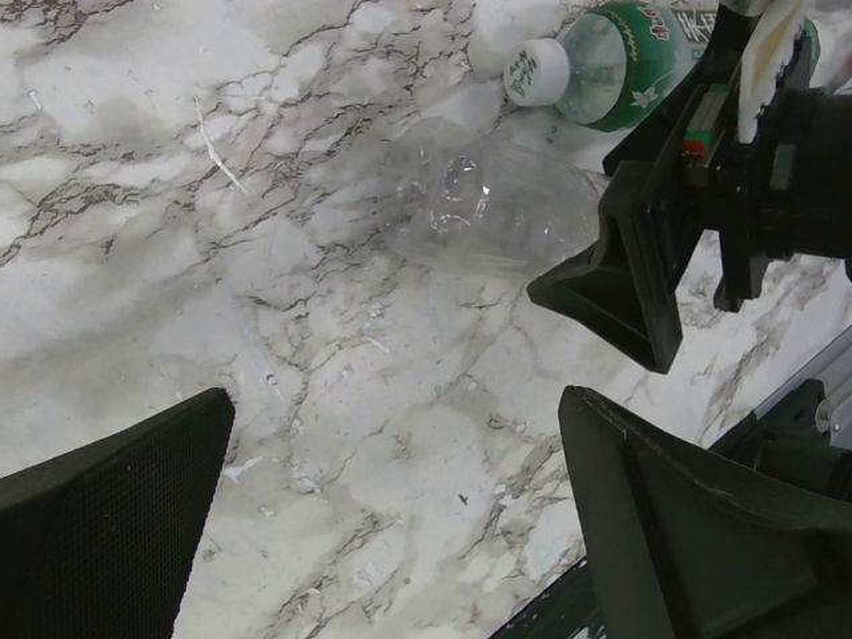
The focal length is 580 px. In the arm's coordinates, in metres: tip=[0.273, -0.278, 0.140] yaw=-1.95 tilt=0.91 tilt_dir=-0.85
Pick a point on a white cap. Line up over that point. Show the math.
White cap: pixel (535, 73)
Going straight down, the gripper lands at: (258, 343)
Offset right in the image ~ 0.122 m
Offset up in the image ~ 0.125 m
Image right, in the arm's axes = (cos(yaw), sin(yaw)) = (cos(-1.95), sin(-1.95)) = (-0.370, -0.929)
Image up, in the arm's axes = (-sin(yaw), cos(yaw)) = (0.929, -0.370)
Move = offset right * image right + offset up * image up = 0.122 * (-0.370, -0.929) + 0.125 * (0.929, -0.370) = (0.071, -0.160) m
Goal = tip + move = (0.273, -0.278) + (0.071, -0.160) = (0.344, -0.438) m
Distance to move = sqrt(0.071**2 + (-0.160)**2) = 0.175 m
Lined up before the move (within 0.02 m)? 0.175 >= 0.02, so no
